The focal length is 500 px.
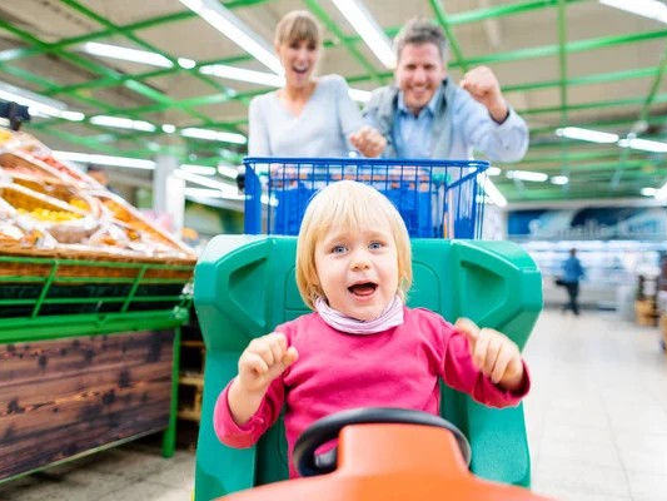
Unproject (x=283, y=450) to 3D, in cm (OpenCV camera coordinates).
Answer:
(-14, 54, 136)

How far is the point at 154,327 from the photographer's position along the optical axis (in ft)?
7.72

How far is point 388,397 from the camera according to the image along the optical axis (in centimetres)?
106

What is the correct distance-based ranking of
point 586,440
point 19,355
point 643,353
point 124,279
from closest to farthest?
point 19,355 < point 124,279 < point 586,440 < point 643,353

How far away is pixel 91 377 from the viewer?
203 centimetres

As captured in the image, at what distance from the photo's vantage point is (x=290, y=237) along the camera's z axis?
57.5 inches

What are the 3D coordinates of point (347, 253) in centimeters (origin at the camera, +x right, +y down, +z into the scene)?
(3, 1, 107)

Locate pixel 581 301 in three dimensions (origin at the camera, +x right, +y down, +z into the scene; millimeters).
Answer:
(7279, 1488, 14670)

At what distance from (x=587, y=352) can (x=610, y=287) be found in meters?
9.62

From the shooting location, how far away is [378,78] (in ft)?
26.1

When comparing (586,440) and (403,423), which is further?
(586,440)

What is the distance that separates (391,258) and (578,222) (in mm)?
18107

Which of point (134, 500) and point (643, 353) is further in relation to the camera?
point (643, 353)

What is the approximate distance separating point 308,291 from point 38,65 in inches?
412

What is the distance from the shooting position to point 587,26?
26.9ft

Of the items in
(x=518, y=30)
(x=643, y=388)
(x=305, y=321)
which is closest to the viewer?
(x=305, y=321)

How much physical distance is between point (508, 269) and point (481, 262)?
86 mm

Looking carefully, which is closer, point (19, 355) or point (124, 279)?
point (19, 355)

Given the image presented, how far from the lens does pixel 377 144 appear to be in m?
1.66

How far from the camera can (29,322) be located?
5.85ft

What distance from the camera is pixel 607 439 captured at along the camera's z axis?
9.36ft

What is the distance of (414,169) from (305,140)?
2.18 ft

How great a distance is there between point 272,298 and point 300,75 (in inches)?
40.9
